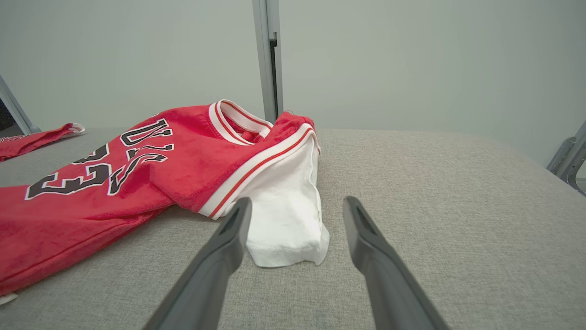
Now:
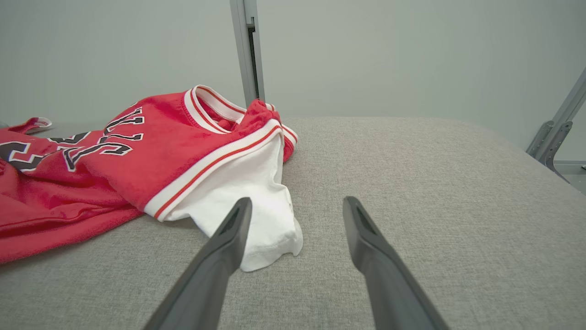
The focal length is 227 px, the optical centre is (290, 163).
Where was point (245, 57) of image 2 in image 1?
[265, 69]
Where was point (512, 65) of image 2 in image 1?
[532, 80]
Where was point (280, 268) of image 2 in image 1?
[307, 278]
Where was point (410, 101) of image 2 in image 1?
[428, 114]
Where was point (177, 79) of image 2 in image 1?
[196, 93]
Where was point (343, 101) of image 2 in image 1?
[359, 114]
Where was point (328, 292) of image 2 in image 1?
[354, 303]
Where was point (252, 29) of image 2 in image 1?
[274, 43]
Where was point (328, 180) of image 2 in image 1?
[350, 193]
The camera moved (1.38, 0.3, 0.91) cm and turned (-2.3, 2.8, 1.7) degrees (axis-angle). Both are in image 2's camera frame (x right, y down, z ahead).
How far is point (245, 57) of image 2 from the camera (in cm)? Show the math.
In image 1: (265, 69)
Lens distortion: small
Corrected for the turn = (265, 69) rotated by (2.3, -2.8, -1.7) degrees = (250, 58)
Parallax in x = 250 - 245 = 5 px, too small to triangulate
Estimated depth ≈ 65.6 cm
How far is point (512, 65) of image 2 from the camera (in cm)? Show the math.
In image 1: (532, 80)
Lens distortion: too large to triangulate
Estimated depth ≈ 62.3 cm
